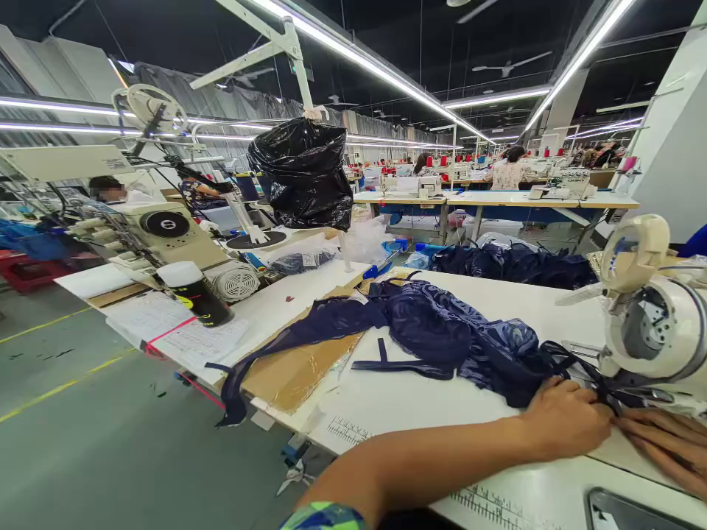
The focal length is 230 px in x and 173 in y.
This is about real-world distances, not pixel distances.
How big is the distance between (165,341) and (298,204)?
50.1 cm

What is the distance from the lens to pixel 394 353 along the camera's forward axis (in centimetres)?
41.4

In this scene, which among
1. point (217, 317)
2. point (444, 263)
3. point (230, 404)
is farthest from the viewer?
point (444, 263)

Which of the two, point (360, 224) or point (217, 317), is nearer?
point (217, 317)

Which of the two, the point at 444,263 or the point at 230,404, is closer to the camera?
the point at 230,404

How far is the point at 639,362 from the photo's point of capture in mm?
184

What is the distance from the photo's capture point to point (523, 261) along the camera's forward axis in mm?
678

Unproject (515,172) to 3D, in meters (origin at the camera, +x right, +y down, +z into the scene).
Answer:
(1.932, -1.459, 2.580)

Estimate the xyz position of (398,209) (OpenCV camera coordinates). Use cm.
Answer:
(45.7, -73.6, 228.3)

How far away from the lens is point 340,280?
718 millimetres

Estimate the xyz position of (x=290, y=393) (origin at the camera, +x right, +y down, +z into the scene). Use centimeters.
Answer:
(-9.5, 26.6, 37.6)

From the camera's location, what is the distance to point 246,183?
813 millimetres

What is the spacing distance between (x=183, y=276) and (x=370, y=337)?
416 millimetres

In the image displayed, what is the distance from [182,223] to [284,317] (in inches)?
13.67

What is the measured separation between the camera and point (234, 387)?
413 millimetres

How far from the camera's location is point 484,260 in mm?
724

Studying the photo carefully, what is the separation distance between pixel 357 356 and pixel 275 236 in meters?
0.357

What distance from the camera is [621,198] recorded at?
1.440m

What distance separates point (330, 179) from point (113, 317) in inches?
29.44

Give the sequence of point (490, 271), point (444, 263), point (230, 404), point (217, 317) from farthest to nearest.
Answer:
point (444, 263), point (490, 271), point (217, 317), point (230, 404)

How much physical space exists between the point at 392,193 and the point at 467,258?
173.3 cm

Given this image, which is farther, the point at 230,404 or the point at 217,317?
the point at 217,317

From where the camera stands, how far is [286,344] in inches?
18.39
